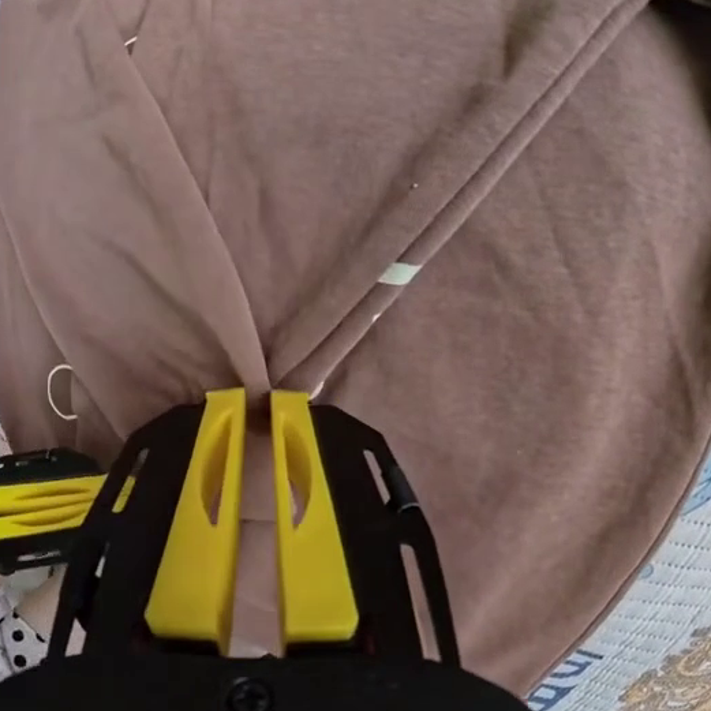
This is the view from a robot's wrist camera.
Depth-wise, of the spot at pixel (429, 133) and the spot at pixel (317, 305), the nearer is the spot at pixel (429, 133).
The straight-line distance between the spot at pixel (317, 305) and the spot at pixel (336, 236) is 40 millimetres.
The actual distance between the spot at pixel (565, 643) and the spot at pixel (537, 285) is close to 270 millimetres.
